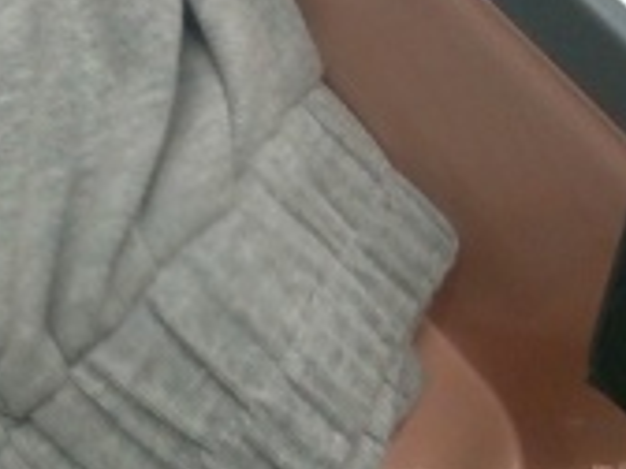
Q1. For the log: distance between the spot at pixel (31, 169) and the spot at pixel (162, 94), in cm? Tell me briefly.
A1. roughly 2.4cm

Q2. What depth would a depth sensor at the camera report for the spot at pixel (571, 221), in cm? Tell me briefly.
A2. Close to 14.6cm.

Q3. Between the spot at pixel (251, 135) and the spot at pixel (489, 299), which is at greater depth? Tell me briefly.
A3. The spot at pixel (489, 299), by depth.

Q4. Need the farther of the spot at pixel (31, 169) and the spot at pixel (508, 467) from the camera. Tell me briefly.
A4. It's the spot at pixel (508, 467).

Q5. 26cm — is the spot at pixel (162, 94) closer than that to the camera? Return a boolean.
A5. true

